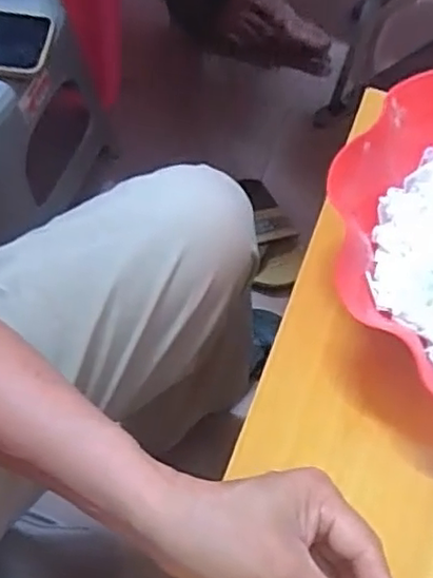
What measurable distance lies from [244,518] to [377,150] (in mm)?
253

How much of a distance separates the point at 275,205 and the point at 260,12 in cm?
32.2

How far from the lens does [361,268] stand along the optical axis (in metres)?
0.413

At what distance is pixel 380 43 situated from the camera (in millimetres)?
1198

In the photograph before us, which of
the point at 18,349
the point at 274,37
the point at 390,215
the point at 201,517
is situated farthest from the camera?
the point at 274,37

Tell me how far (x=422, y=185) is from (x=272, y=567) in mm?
275

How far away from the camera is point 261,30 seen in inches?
43.97

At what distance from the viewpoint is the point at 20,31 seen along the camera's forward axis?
77.5cm

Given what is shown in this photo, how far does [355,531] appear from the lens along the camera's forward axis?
336mm

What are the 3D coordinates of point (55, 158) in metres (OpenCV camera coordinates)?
(-0.280, -0.222, 1.167)

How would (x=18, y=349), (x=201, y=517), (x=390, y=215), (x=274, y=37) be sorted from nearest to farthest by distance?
(x=201, y=517), (x=18, y=349), (x=390, y=215), (x=274, y=37)

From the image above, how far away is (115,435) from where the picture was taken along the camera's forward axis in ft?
1.155

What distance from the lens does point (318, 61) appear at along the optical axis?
3.763 feet

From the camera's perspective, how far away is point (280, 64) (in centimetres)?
115.8

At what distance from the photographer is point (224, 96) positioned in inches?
47.64

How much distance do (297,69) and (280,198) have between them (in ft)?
0.924

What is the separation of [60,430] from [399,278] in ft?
0.751

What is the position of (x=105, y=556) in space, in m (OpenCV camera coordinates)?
(-0.124, 0.300, 0.707)

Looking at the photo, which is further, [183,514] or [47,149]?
[47,149]

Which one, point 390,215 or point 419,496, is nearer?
point 419,496

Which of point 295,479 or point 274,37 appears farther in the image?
point 274,37

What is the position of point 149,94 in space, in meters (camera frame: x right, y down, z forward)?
(-0.122, -0.341, 1.226)

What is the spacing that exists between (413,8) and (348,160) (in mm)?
833
